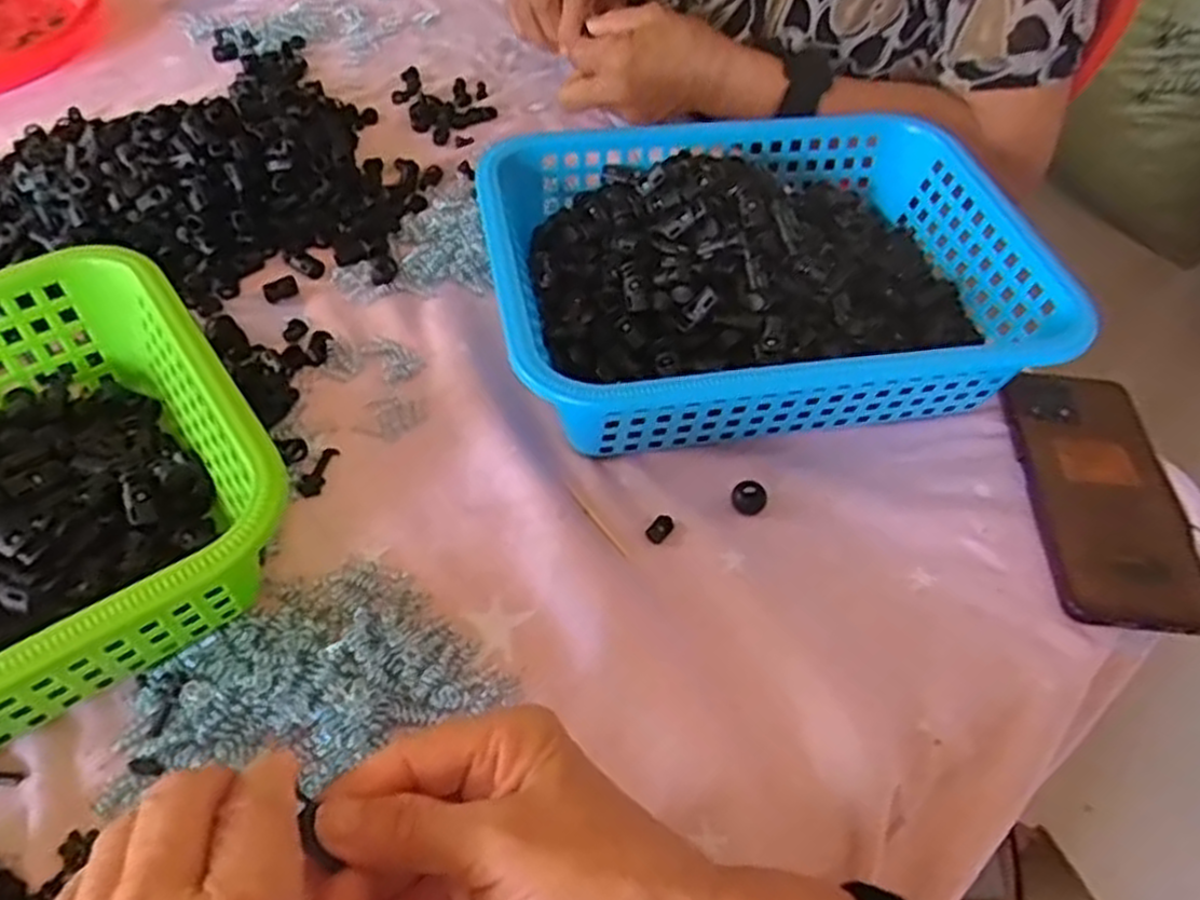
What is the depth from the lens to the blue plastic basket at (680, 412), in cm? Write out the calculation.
Edges: (508, 362), (1087, 292)
True size across the line of sight ≈ 33.2 cm
Size in the image = √((1087 - 508)² + (362 - 292)²) = 583 px
Focal length ≈ 840 px
Distance from the camera = focal length × true size / size in the image = 840 × 33.2 / 583 = 47.8 cm
